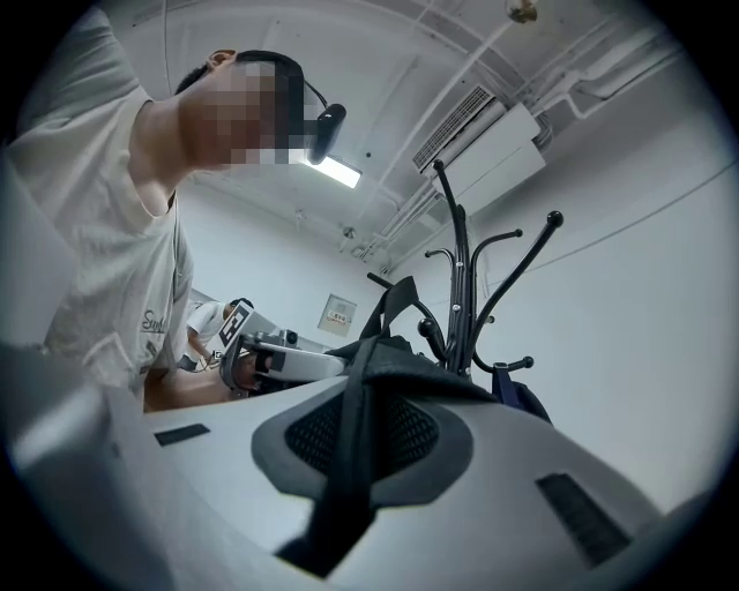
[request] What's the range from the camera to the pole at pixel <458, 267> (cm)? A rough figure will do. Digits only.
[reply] 31
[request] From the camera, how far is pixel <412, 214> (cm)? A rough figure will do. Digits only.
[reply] 196
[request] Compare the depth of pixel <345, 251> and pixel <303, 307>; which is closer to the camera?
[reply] pixel <303, 307>
